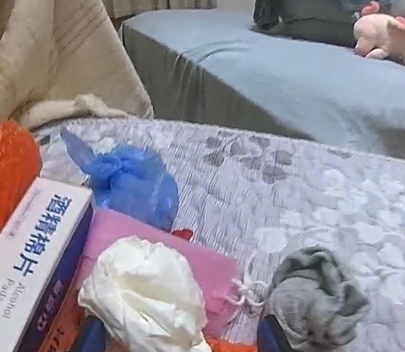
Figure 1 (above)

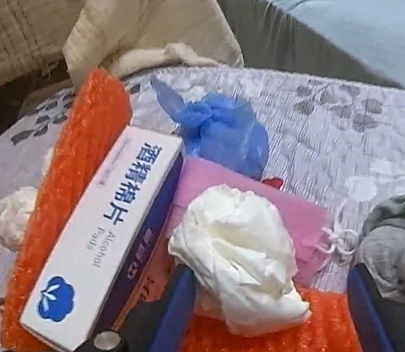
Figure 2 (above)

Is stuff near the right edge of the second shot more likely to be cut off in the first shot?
no
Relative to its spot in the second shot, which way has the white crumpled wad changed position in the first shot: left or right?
left
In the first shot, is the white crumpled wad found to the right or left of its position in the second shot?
left
